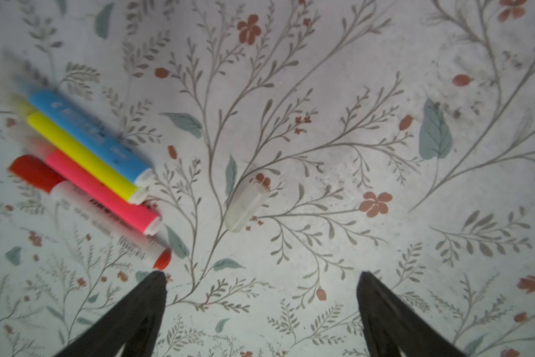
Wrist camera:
Quick one: gripper-relative move to the red cap at (28, 167), all three components? Reply in plain English.
Answer:
The arm brings its fingertips to the red cap at (28, 167) by translating the gripper 187 mm left, 10 mm up and 90 mm forward.
